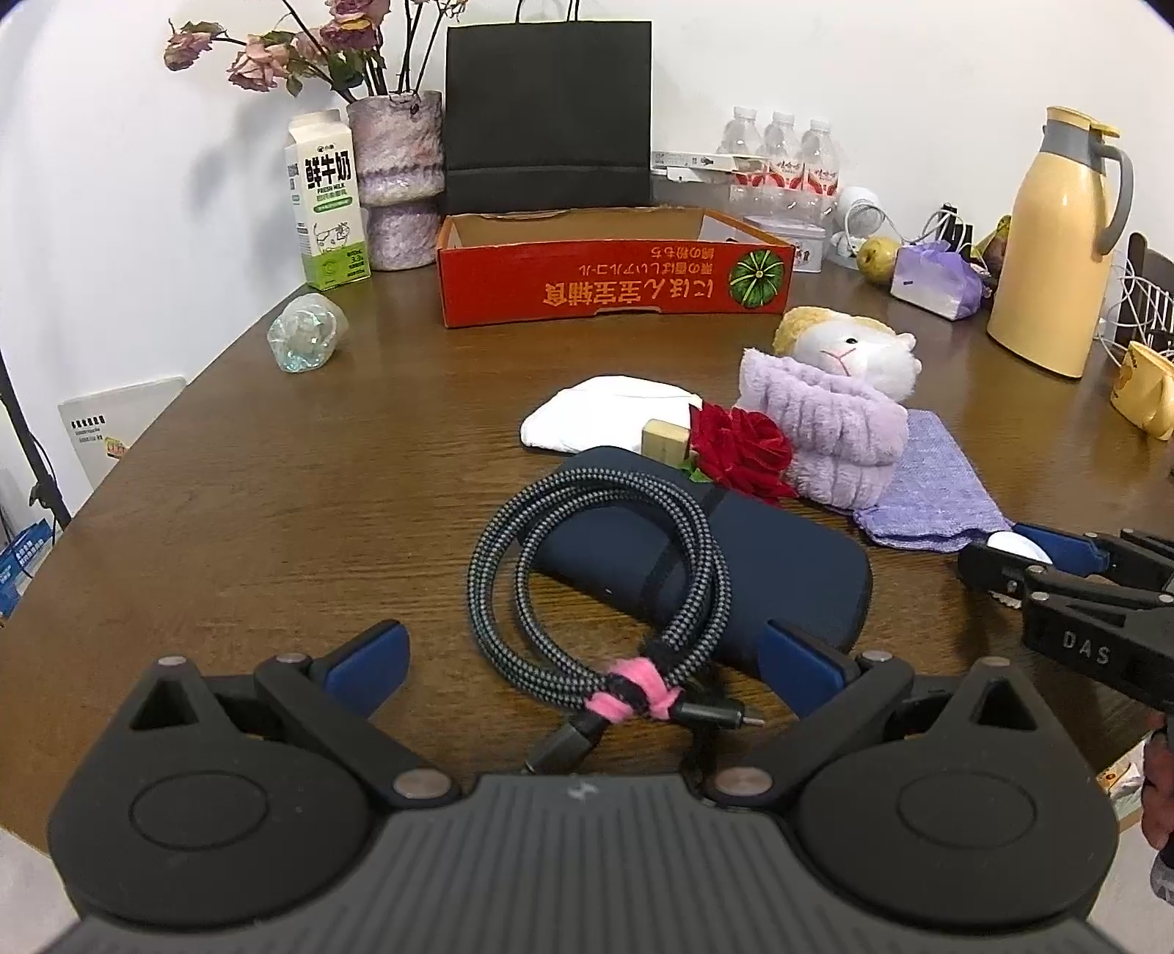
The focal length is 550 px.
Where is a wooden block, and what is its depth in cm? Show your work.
Position in the image: (664, 439)
Endpoints: (642, 435), (688, 450)
Span in pixels = √((688 − 642)² + (450 − 435)²) = 48 px
Actual span ≈ 2.3 cm
Distance from the camera = focal length × actual span / span in pixels = 550 × 2.3 / 48 = 26.4 cm
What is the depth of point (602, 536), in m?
0.205
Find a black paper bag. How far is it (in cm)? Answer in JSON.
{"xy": [547, 110], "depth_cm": 54.9}
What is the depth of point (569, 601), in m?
0.211
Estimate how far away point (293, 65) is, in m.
0.427
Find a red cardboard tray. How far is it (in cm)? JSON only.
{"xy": [608, 282], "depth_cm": 45.1}
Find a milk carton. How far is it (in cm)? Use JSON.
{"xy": [326, 205], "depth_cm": 54.7}
